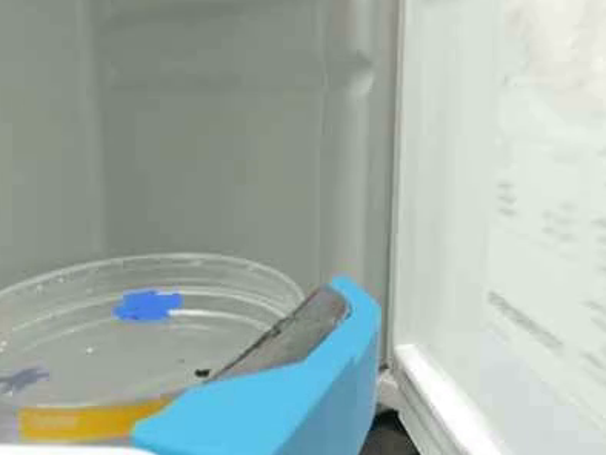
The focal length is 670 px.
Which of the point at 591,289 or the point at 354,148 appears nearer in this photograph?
the point at 591,289

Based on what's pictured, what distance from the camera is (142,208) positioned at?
48.8 centimetres

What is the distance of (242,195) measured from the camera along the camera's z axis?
1.324 feet

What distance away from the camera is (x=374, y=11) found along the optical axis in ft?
1.06

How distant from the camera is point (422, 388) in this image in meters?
0.29

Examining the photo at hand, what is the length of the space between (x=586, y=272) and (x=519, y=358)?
0.05 metres

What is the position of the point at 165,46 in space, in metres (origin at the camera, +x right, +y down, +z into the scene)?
(-0.090, -0.119, 0.449)

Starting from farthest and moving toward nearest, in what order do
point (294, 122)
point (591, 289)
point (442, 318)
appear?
point (294, 122), point (442, 318), point (591, 289)

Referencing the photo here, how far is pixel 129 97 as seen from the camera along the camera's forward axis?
1.592 feet

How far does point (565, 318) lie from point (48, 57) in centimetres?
41.4

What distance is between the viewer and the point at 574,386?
19.4cm

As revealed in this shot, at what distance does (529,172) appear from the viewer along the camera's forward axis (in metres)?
0.21

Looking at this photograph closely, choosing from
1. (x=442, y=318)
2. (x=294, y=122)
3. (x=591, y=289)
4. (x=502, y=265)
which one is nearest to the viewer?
(x=591, y=289)

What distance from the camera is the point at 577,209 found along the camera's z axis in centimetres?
18.7

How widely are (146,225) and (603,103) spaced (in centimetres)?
36.8

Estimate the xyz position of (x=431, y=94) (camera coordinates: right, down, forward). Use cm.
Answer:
(5.6, -5.8, 28.7)

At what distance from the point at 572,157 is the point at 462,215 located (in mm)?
76

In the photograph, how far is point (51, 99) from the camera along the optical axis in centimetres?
49.3

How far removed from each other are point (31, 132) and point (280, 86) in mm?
213

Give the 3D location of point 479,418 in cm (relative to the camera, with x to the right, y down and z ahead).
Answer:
(6.8, 7.4, 25.6)

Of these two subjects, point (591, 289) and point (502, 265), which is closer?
point (591, 289)

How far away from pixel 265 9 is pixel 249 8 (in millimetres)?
14
